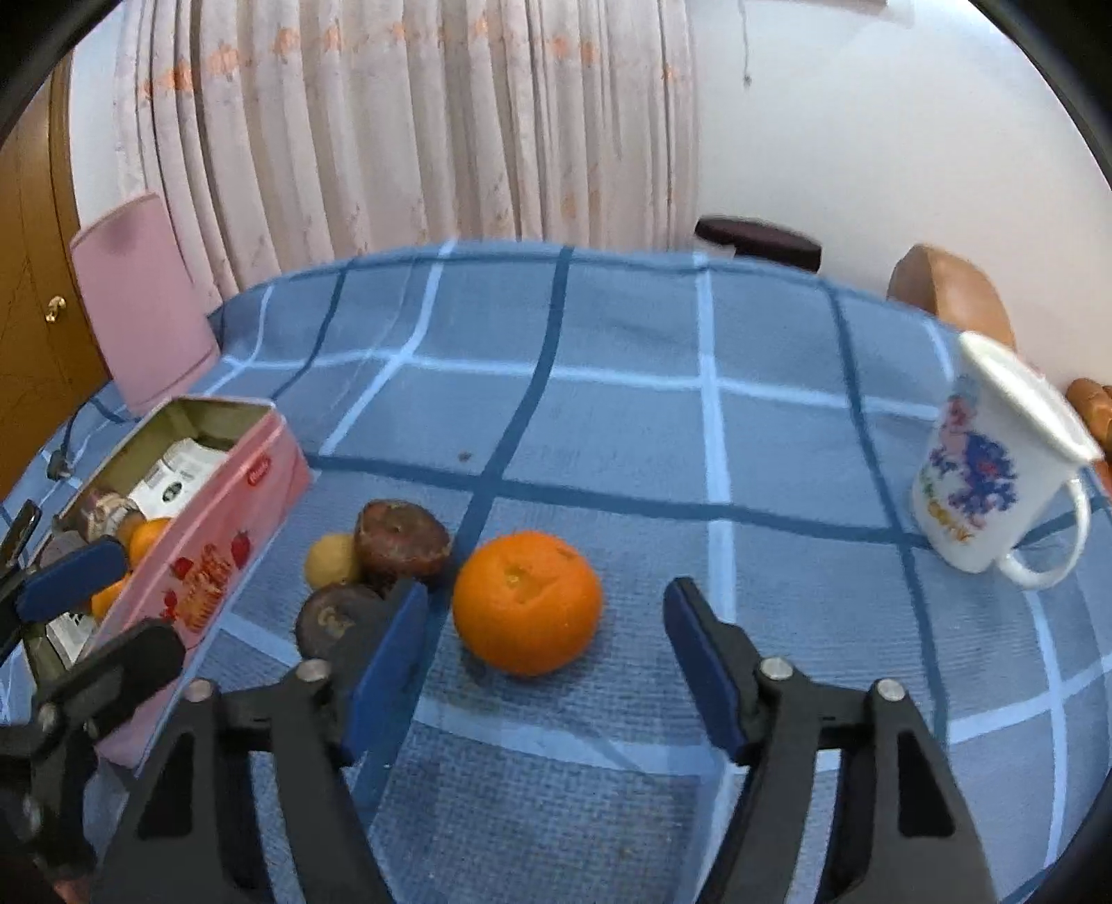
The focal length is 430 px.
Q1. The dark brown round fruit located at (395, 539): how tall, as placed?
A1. It stands 1.0 in high.

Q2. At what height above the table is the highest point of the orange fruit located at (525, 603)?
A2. It reaches 1.4 in.

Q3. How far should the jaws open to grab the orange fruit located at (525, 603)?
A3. Approximately 1.7 in.

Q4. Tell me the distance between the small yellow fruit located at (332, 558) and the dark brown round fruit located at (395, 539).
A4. That's roughly 1.1 in.

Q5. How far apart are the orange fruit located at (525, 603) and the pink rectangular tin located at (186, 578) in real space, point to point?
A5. Looks like 5.7 in.

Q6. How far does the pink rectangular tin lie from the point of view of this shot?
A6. Estimated at 5.1 in.

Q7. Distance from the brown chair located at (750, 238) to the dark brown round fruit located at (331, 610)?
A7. I get 75.8 in.

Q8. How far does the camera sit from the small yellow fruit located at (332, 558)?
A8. Around 5.6 in.

